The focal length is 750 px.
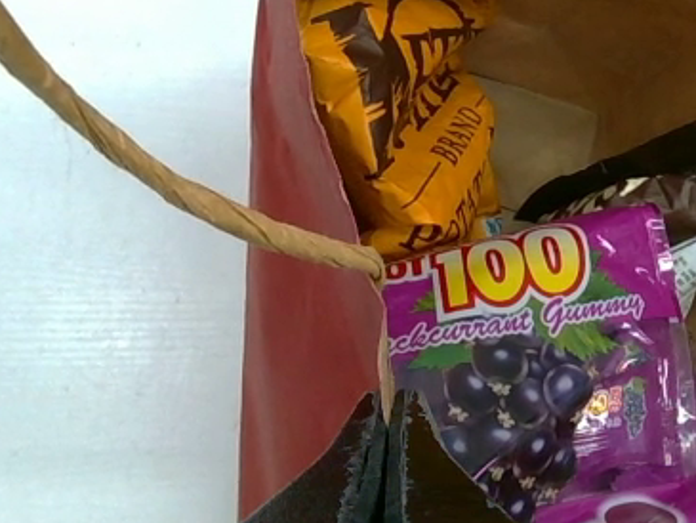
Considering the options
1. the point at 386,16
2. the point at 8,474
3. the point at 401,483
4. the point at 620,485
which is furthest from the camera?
the point at 8,474

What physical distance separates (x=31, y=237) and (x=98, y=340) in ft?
0.189

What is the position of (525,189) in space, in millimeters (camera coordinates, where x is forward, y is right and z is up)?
(370, 90, 36)

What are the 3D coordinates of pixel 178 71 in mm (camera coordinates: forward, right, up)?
(390, -85, 96)

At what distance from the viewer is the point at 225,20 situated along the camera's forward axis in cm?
40.0

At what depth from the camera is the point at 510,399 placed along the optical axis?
192mm

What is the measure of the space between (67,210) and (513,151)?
21.8 centimetres

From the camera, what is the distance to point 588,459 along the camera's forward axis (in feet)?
0.664

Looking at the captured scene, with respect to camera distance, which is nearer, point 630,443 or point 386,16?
point 630,443

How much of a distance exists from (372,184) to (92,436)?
20.4 cm

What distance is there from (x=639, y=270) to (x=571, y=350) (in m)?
0.039

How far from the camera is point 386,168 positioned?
0.227 meters

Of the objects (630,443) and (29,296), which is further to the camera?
(29,296)

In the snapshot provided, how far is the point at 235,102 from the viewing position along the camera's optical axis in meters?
0.391

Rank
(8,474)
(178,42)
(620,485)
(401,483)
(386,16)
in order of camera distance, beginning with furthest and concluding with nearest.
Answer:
(178,42), (8,474), (386,16), (620,485), (401,483)

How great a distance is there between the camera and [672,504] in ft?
0.662

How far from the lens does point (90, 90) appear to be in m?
0.383

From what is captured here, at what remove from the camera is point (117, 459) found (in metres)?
0.348

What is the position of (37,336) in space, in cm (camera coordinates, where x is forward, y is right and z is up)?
(35.6, -14.0, -3.5)

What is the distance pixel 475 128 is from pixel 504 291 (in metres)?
0.092

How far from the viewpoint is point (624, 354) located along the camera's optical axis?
8.30 inches

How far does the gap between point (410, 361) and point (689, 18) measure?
0.186 m

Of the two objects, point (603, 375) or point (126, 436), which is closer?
point (603, 375)
